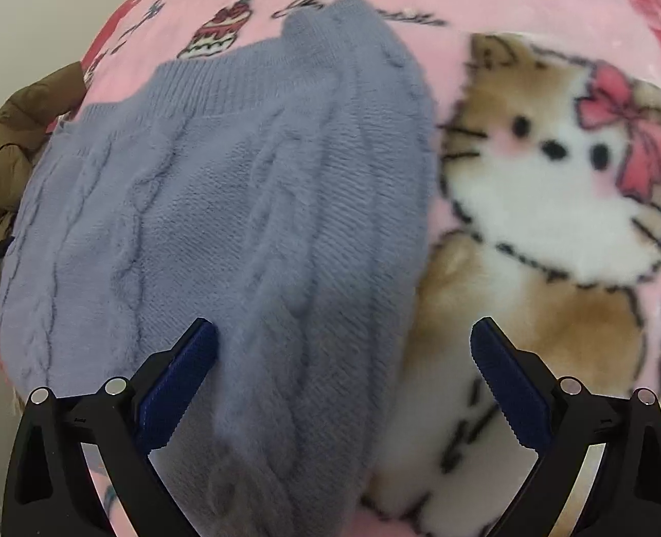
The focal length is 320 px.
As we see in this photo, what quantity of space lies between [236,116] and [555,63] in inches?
7.37

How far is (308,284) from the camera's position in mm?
115

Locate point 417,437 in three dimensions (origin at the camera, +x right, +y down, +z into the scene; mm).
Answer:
(35, 70, 113)

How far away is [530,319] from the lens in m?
0.105

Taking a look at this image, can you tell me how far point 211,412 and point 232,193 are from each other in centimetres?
10.0

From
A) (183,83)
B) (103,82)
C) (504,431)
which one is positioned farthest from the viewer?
(103,82)

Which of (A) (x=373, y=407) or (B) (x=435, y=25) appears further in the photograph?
(B) (x=435, y=25)

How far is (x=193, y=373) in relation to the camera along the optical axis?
99 millimetres

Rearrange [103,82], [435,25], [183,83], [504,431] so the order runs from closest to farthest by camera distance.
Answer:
[504,431] < [435,25] < [183,83] < [103,82]

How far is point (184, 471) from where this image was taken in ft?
0.382

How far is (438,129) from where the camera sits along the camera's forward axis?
133 millimetres

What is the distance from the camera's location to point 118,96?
30.8cm

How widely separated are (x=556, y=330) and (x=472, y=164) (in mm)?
80

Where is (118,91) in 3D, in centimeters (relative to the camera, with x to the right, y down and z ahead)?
(-30.2, -23.4, 31.5)

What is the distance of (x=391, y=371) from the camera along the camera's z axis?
0.368ft

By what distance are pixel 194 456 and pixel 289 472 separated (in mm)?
48

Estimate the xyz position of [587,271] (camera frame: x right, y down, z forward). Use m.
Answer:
(0.104, 0.005, 0.097)

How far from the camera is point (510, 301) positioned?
10.9 centimetres

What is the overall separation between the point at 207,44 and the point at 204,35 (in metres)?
0.028

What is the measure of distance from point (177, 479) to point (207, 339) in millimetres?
81

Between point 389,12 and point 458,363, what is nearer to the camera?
point 458,363

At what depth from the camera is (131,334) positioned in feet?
0.486

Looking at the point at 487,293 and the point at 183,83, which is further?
the point at 183,83
